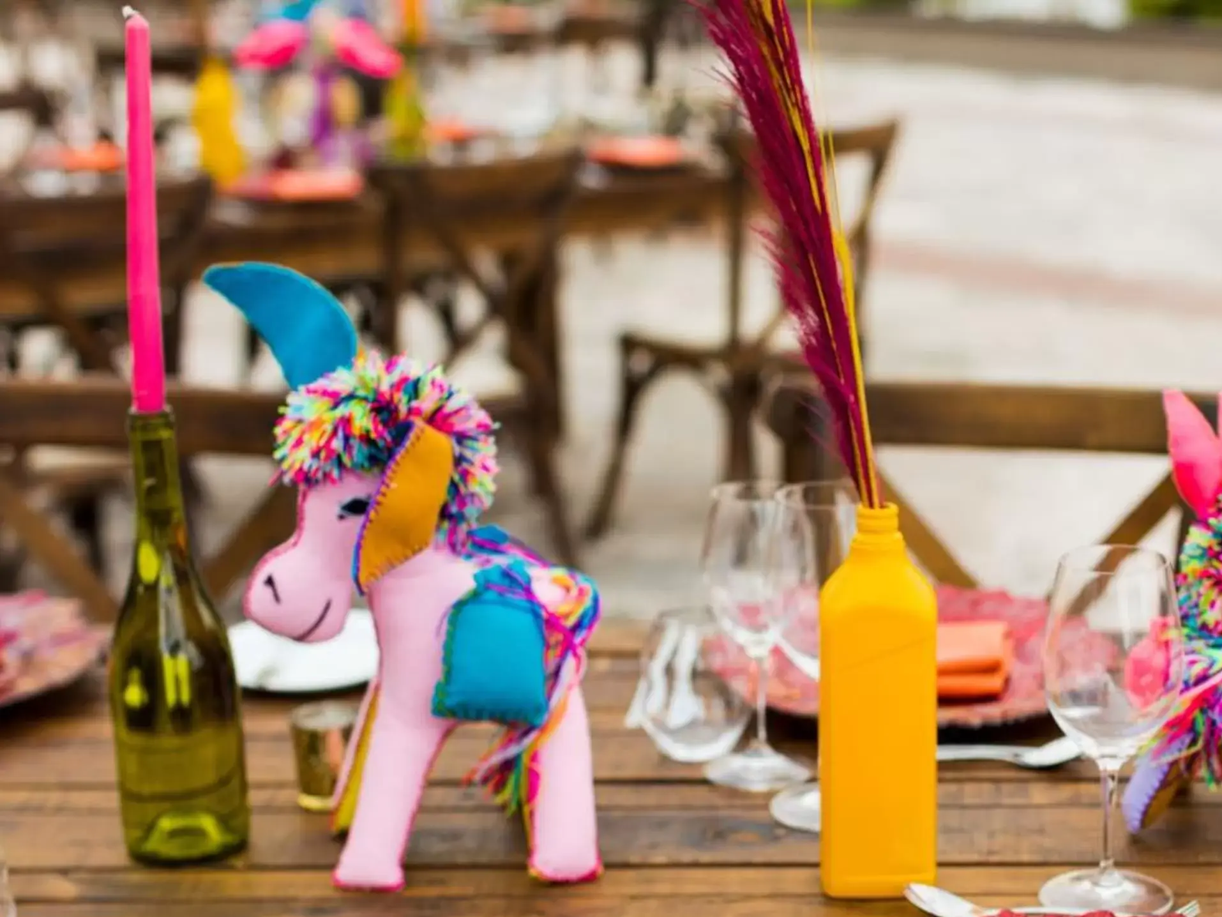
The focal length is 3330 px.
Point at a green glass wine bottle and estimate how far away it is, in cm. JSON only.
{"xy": [173, 680], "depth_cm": 214.1}
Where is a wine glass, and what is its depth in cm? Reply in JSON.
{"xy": [1111, 695], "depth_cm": 201.4}
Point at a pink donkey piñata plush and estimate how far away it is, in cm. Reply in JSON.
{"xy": [418, 587], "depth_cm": 207.9}
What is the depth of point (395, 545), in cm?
205.0
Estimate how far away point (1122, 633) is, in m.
2.014
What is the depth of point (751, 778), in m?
2.309
